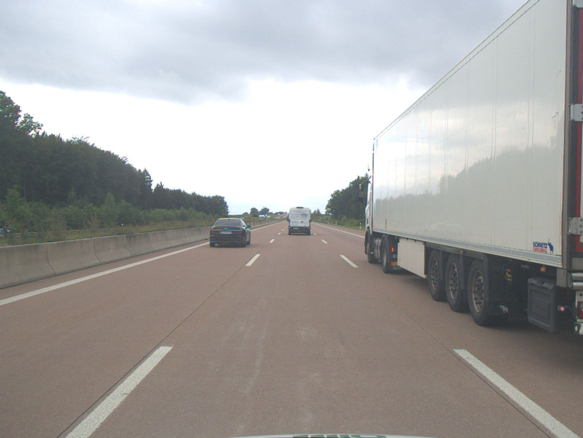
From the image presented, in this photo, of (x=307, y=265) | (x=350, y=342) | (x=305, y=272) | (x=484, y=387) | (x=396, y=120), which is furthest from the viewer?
(x=307, y=265)

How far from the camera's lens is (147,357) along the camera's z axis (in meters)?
6.61

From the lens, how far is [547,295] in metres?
6.94

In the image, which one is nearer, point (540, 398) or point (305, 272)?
point (540, 398)

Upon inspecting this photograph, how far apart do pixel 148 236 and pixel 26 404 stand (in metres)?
20.8

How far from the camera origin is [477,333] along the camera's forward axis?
803 cm

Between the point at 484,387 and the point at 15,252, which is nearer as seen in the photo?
the point at 484,387

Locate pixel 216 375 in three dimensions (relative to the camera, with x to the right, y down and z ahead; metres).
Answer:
(-0.72, 1.44, 5.73)

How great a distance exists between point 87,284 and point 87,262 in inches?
172

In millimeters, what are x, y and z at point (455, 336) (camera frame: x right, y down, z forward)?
(2153, 1467, 7668)

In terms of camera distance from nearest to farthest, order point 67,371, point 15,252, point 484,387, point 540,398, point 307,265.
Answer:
point 540,398 → point 484,387 → point 67,371 → point 15,252 → point 307,265

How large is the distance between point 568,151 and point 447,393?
2.54 meters

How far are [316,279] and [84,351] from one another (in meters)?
8.54

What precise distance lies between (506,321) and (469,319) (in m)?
1.42

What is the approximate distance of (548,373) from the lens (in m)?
5.92

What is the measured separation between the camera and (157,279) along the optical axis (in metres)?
14.5

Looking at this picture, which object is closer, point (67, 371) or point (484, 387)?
point (484, 387)

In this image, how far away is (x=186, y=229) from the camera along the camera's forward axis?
34.3 metres

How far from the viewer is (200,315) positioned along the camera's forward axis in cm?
931

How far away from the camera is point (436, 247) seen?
37.1 feet

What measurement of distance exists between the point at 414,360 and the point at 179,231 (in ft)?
87.1

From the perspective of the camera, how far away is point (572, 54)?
5649 millimetres

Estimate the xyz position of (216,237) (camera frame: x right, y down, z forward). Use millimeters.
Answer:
(-3508, 803, 27585)
